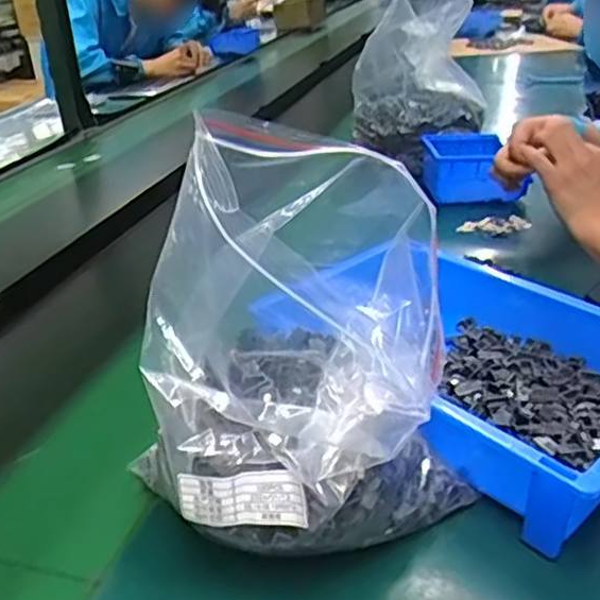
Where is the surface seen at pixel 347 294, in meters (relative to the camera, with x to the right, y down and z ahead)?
(0.032, -0.004, 0.465)

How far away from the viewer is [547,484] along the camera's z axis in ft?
1.40

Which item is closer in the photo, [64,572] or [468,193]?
[64,572]

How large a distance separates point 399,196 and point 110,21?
6.176 feet

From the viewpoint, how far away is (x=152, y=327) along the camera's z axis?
1.277 ft

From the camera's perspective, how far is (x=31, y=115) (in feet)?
5.81

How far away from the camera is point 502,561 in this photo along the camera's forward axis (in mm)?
453

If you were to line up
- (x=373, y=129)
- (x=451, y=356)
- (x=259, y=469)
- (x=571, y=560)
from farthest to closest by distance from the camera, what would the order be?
(x=373, y=129), (x=451, y=356), (x=571, y=560), (x=259, y=469)

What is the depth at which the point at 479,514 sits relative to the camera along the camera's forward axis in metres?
0.48

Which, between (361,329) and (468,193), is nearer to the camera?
(361,329)

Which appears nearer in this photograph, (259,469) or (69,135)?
(259,469)

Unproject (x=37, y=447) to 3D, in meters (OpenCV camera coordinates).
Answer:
(-0.214, 0.120, 0.568)

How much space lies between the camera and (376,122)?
1.09 m

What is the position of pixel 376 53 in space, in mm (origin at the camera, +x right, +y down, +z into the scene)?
(116, -372, 1049)

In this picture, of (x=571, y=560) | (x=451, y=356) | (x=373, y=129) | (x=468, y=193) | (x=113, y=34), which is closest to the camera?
(x=571, y=560)

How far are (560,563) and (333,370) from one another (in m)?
0.19

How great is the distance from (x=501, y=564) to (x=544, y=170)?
446mm

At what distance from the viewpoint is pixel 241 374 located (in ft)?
1.48

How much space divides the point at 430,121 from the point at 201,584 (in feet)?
2.72

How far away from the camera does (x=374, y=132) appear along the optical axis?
3.610 feet

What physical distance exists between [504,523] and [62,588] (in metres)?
0.29

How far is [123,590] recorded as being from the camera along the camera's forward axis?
42.7cm

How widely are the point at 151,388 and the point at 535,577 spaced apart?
0.27 meters
